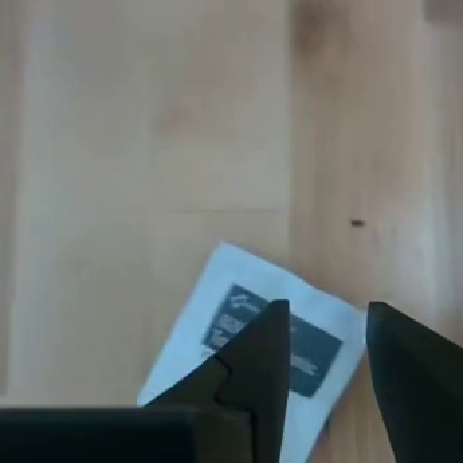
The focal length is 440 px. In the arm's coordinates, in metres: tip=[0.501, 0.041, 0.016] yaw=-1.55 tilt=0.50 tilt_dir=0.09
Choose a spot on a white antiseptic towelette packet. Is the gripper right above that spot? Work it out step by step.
White antiseptic towelette packet: pixel (240, 282)
Spot straight below the gripper: (325, 312)
Gap right in the image ≈ -0.025 m
Gap up in the image ≈ 0.009 m
Image right, in the arm's axes = (cos(yaw), sin(yaw)) = (cos(-1.55), sin(-1.55)) = (0.021, -1.000)
Image up, in the arm's axes = (-sin(yaw), cos(yaw)) = (1.000, 0.021)
Move = gap right × image right + gap up × image up = -0.025 × (0.021, -1.000) + 0.009 × (1.000, 0.021) = (0.008, 0.025) m
New position = tip + move = (0.501, 0.041) + (0.008, 0.025) = (0.509, 0.066) m
Length of the move = √(0.008² + 0.025²) = 0.026 m
Lined up (within 0.02 m)? 0.026 ≥ 0.02, so no
